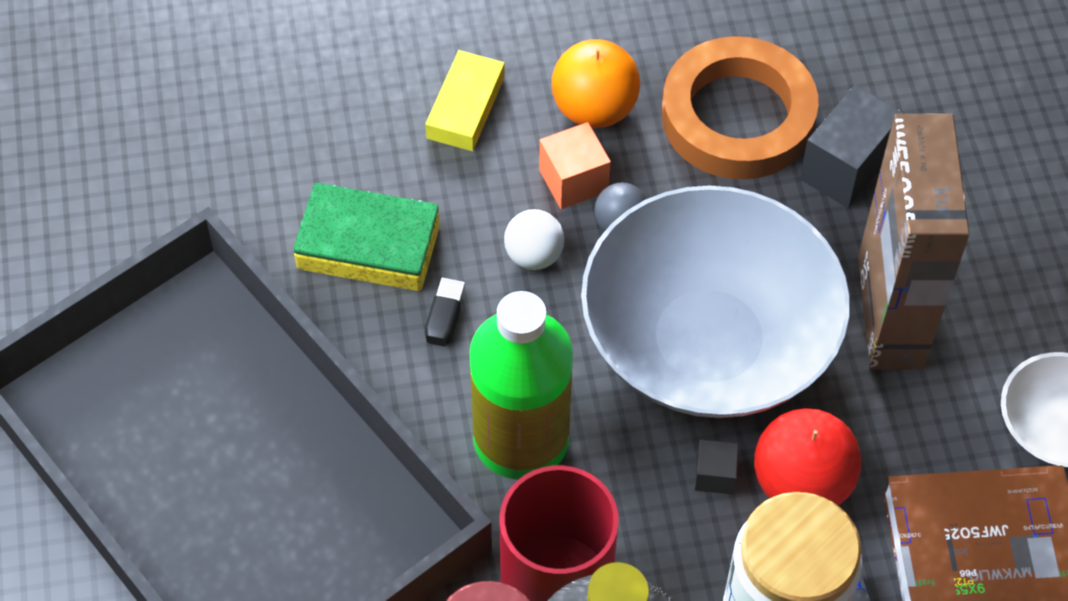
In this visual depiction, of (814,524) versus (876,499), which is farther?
(876,499)

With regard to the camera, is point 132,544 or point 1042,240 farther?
point 1042,240

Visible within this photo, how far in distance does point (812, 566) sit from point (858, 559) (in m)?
0.028

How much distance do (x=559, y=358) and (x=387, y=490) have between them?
171mm

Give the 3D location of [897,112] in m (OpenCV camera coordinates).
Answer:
(0.265, -0.137, 1.504)

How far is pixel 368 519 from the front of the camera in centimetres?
138.4

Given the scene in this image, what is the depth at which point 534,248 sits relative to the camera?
1459 millimetres

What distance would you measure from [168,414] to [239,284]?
114 mm

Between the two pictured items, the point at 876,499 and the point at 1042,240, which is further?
the point at 1042,240

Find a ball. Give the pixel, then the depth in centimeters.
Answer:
(534,239), 145.8 centimeters

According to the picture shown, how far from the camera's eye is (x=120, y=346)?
1.453 metres

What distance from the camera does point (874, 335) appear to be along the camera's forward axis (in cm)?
142.8

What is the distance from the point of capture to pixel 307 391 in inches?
56.49

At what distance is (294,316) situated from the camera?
1418 millimetres

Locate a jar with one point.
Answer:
(796, 552)

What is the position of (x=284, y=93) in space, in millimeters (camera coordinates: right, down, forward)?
(-190, -158, 1573)

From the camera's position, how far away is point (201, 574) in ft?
4.471

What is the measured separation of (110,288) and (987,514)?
0.618m

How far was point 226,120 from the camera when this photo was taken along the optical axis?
156.0 centimetres
